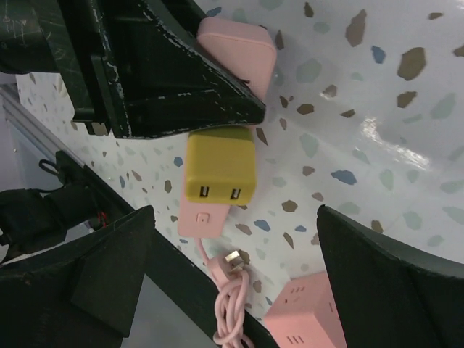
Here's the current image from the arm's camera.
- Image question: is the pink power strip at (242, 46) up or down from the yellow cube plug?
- Up
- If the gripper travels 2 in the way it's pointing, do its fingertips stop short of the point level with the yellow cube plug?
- Nope
